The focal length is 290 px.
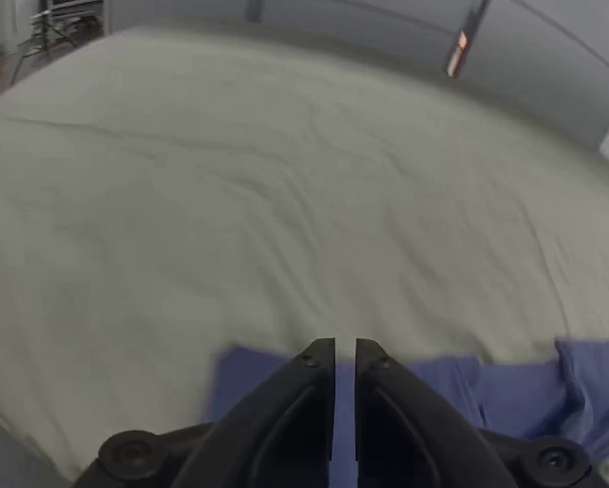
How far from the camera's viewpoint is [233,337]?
201 millimetres

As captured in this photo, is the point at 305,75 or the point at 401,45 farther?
the point at 401,45

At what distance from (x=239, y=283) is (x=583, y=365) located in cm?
34.5

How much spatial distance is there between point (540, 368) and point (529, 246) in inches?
6.49

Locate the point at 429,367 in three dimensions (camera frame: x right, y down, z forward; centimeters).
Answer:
(8.9, 9.4, 18.8)

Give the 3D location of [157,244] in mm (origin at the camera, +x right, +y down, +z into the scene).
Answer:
(-133, 3, 242)

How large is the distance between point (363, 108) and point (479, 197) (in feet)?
0.808

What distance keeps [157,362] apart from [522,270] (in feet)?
1.176

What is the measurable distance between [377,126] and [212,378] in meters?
0.397

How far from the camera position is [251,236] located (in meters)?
0.258

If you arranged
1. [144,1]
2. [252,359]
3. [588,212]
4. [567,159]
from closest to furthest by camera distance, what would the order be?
1. [252,359]
2. [588,212]
3. [567,159]
4. [144,1]

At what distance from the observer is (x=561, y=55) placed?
0.825 metres

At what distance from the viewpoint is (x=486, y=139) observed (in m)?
0.447

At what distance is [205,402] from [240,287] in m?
0.092

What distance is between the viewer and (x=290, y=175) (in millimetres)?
315

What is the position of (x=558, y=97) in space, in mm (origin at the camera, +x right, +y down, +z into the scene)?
(1358, -783, 996)

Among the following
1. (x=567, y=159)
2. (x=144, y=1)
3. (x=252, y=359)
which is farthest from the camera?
(x=144, y=1)

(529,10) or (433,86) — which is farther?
(529,10)

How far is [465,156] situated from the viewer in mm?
392

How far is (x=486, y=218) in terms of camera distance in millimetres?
305

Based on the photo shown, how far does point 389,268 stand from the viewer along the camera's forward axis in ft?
0.818

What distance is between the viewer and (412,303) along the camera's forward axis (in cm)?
22.8

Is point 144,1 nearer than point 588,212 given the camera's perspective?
No
